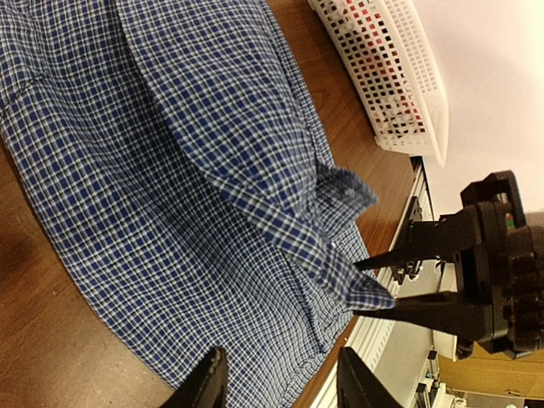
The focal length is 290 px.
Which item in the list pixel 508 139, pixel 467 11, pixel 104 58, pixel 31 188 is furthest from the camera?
pixel 508 139

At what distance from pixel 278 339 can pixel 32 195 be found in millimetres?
218

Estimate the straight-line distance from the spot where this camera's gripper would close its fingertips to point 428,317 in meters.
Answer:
0.086

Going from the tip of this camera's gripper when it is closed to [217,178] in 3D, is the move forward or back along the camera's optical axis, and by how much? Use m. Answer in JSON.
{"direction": "forward", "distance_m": 0.038}

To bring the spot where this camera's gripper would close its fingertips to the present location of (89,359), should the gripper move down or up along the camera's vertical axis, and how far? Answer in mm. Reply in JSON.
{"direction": "down", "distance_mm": 39}

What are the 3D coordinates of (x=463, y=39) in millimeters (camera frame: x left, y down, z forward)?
(-361, -339, 410)

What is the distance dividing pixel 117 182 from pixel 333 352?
31.4 cm

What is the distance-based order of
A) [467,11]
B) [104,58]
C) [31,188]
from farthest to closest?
[467,11]
[104,58]
[31,188]

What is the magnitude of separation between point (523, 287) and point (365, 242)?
0.952 feet

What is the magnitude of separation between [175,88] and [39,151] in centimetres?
7.7

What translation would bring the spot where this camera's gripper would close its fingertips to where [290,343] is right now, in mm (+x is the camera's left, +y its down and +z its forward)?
(-9, 71, 158)

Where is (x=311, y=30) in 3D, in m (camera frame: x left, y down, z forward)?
(-0.043, -0.241, 0.325)

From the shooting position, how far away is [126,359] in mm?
153

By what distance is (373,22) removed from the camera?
0.939 feet

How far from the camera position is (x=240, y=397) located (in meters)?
0.195

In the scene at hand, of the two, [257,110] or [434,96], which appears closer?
[257,110]

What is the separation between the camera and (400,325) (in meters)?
0.498

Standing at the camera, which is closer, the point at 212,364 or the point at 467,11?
the point at 212,364

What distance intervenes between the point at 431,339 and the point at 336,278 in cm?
79.6

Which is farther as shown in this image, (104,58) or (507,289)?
(104,58)

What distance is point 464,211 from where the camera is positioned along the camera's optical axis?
123 mm

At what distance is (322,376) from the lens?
310 mm

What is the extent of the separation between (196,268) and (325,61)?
31.1 cm

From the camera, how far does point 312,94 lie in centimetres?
31.5

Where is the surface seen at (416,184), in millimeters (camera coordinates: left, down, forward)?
(-315, -63, 602)

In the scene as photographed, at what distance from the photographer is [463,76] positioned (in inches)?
18.00

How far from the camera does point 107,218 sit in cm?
13.2
